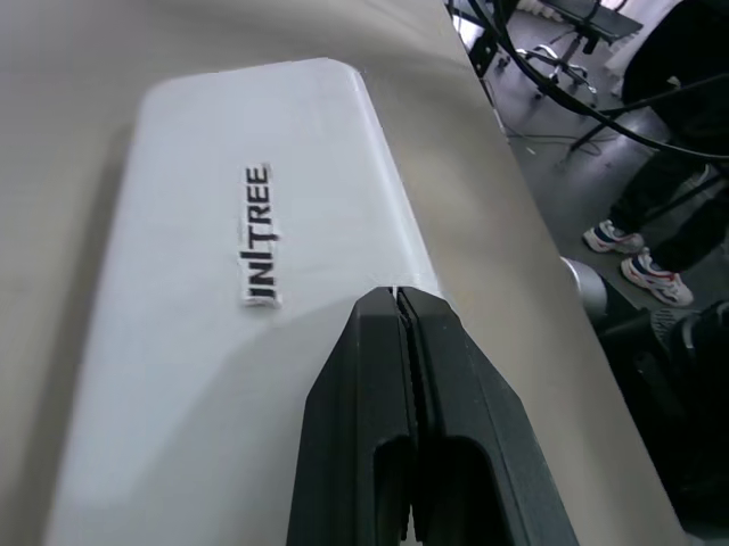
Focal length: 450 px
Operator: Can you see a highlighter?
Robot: No.
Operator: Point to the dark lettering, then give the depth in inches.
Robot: 260,236, 4.8 inches
